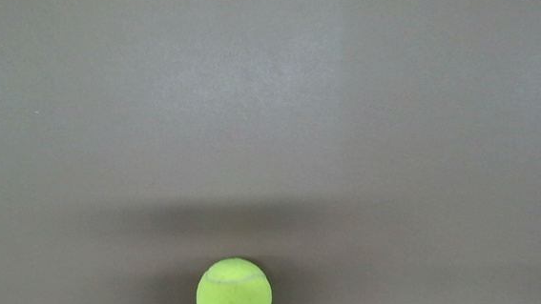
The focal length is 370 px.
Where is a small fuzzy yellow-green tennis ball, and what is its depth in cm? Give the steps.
Pixel: (234, 290)
Opposite edges: (197, 298), (271, 298)
Size in pixels = 271 - 197 = 74 px
Physical size ≈ 5.1 cm
Distance = focal length × physical size / size in pixels = 370 × 5.1 / 74 = 25.5 cm
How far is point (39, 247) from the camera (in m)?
0.281
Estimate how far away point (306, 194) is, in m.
0.272
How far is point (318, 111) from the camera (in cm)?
26.1
